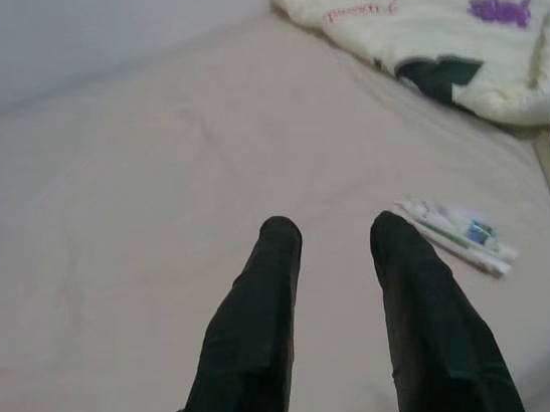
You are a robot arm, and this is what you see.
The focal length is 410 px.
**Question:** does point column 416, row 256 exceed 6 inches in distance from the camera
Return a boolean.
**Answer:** false

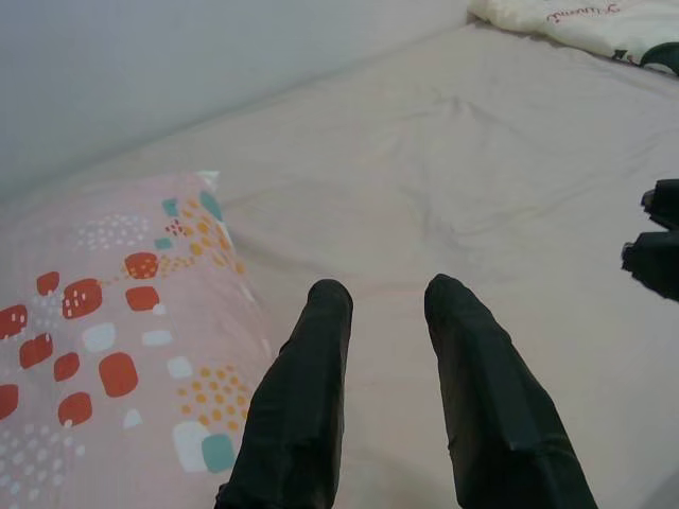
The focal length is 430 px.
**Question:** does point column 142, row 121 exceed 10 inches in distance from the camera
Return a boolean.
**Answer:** true

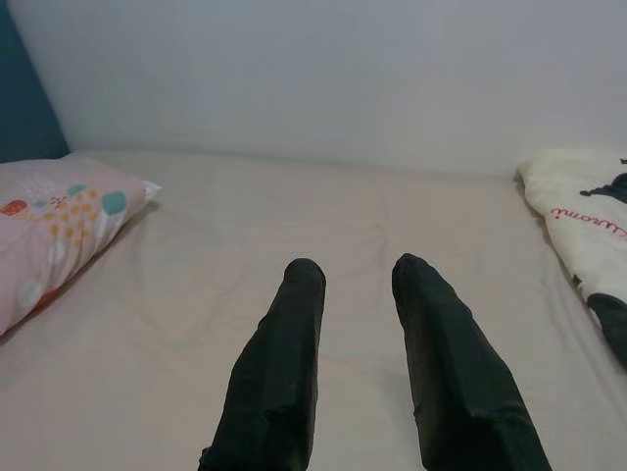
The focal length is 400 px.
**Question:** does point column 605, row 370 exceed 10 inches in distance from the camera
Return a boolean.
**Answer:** true

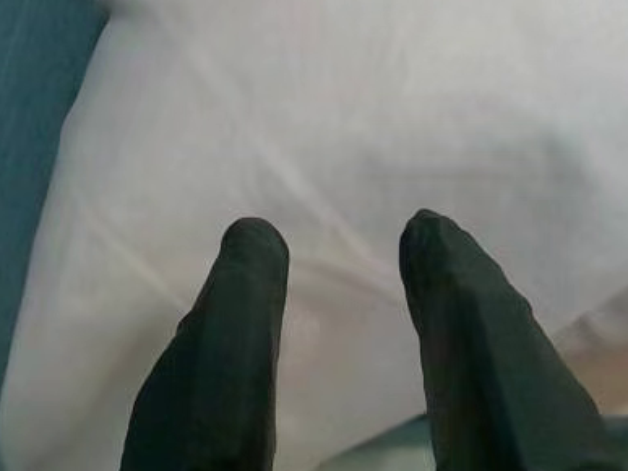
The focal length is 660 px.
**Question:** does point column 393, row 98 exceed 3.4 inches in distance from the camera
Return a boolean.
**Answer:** true

